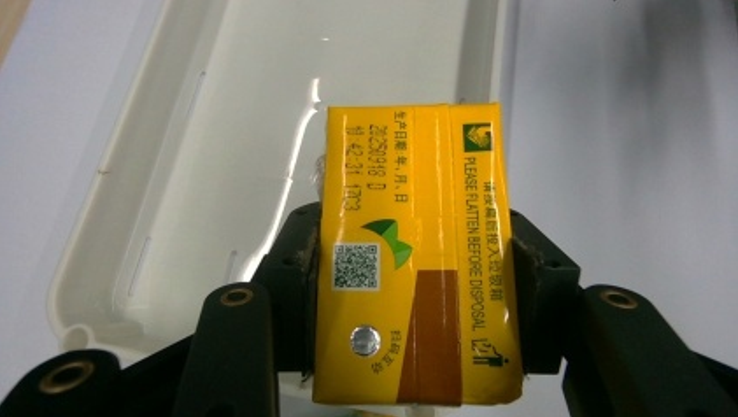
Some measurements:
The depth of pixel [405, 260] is 8.3 cm.
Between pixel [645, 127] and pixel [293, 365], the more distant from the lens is pixel [645, 127].
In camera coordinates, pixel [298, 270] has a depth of 7.1 cm.
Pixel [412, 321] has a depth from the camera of 8.0 cm.
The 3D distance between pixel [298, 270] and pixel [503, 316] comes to 4.4 cm.
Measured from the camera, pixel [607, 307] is 6.6 cm away.
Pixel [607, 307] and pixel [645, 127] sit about 21.2 cm from each other.
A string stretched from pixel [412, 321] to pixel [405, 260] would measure 1.3 cm.
